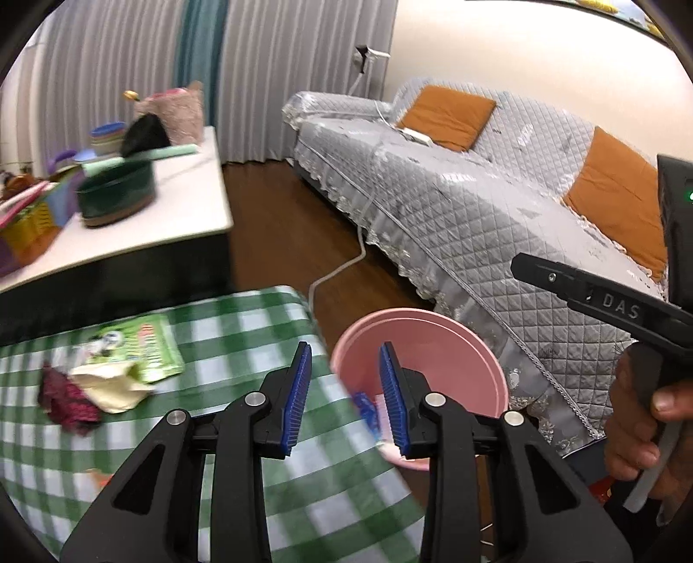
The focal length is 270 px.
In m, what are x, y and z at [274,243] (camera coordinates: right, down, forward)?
(-0.288, -0.155, 1.036)

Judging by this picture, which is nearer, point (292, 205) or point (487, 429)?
point (487, 429)

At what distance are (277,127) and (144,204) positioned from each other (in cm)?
189.2

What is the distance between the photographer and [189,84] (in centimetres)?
120.2

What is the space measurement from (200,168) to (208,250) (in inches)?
11.50

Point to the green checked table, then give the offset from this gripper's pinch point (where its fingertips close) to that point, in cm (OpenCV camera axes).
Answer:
(243, 328), offset (-12.0, 1.9, 16.0)

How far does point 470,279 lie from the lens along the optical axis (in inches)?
23.79

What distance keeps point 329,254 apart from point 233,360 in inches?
31.18

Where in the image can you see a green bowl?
[116, 199]

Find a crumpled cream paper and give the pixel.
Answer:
[110, 385]

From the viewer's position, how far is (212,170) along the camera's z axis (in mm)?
439

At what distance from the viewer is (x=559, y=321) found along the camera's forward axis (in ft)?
1.318

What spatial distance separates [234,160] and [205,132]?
1.076 meters

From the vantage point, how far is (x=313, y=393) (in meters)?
0.242

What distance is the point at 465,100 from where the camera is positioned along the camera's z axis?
1.049 m

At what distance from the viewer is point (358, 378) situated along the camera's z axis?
43.1 centimetres

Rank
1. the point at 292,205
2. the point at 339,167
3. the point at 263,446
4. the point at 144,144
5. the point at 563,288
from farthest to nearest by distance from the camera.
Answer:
the point at 292,205 > the point at 339,167 > the point at 144,144 > the point at 563,288 > the point at 263,446

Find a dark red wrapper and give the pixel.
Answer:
[65,396]

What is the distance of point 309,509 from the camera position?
0.154 metres

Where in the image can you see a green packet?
[143,346]

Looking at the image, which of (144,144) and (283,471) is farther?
(144,144)

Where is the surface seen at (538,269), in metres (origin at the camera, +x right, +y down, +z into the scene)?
(0.118, -0.008, 0.134)

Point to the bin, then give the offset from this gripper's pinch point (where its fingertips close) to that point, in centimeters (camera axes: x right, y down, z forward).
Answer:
[438,333], offset (15.0, 4.9, 28.3)
